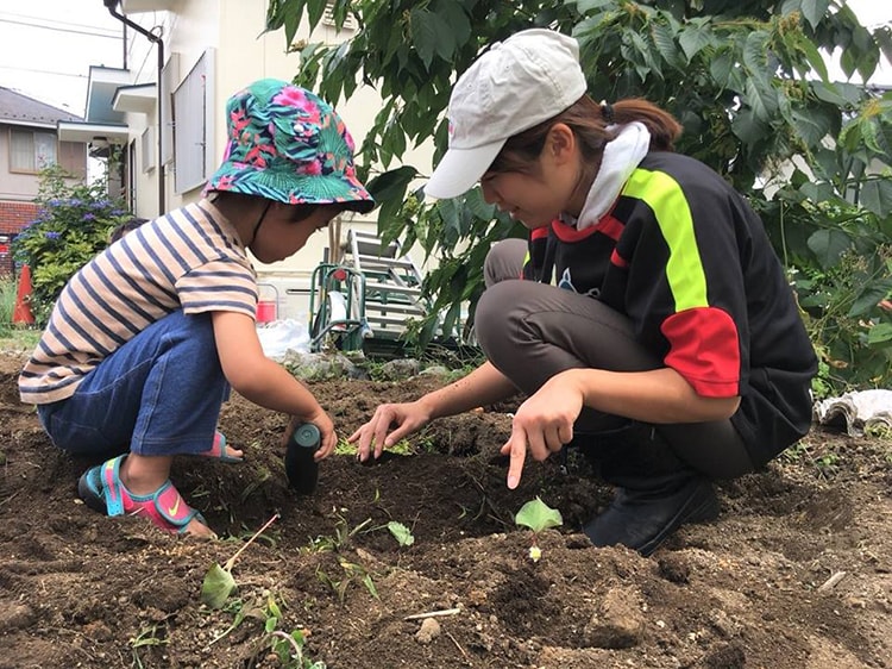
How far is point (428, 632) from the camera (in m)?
0.998
